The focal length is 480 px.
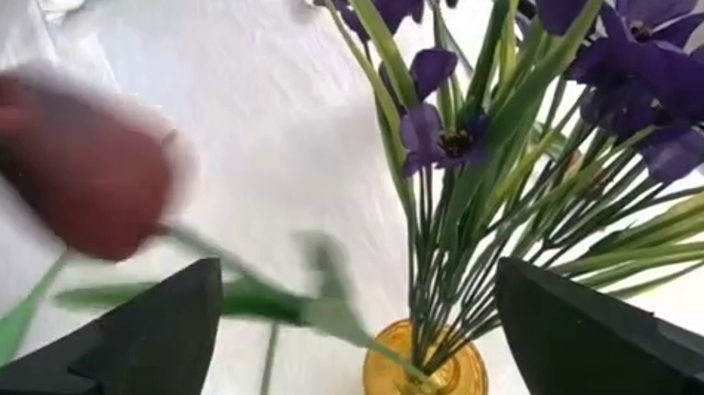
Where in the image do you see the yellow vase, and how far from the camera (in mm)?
(427, 388), 274 mm

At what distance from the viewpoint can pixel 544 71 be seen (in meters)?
0.126

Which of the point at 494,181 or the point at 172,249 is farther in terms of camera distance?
the point at 172,249

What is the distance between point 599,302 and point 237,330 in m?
0.334

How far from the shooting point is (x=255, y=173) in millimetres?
456

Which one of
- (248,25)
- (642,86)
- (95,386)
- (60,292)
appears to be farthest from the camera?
(248,25)

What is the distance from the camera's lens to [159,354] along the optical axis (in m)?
0.071

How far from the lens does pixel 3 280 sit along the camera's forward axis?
1.305ft

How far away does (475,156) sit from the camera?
15.1cm

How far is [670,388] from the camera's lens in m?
0.063

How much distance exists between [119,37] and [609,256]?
576 millimetres

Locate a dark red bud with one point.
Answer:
(76, 161)

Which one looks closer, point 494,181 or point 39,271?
point 494,181

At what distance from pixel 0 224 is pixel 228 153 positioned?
22.2 centimetres

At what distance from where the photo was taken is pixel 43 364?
0.190 ft

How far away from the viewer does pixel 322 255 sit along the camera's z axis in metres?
0.412

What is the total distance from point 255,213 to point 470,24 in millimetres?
334

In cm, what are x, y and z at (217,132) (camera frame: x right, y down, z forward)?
(-13.7, -6.6, 48.3)

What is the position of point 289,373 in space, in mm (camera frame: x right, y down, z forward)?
(-47, 133, 360)
